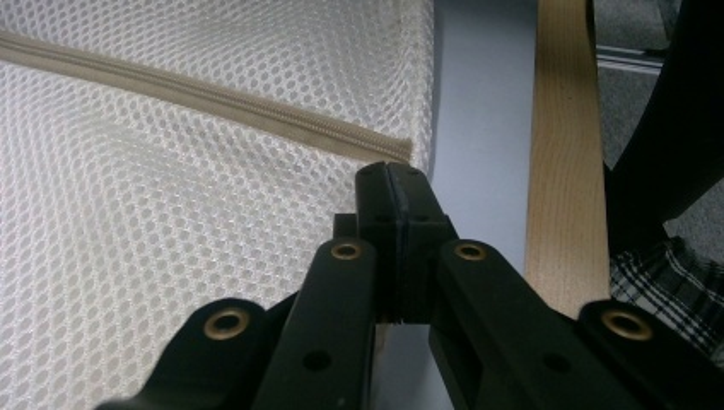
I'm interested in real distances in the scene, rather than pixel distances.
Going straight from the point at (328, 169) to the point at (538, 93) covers 9.6 centimetres.
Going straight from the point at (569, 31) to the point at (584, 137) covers 6.0 centimetres.
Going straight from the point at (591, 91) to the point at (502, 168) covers 6.3 centimetres.
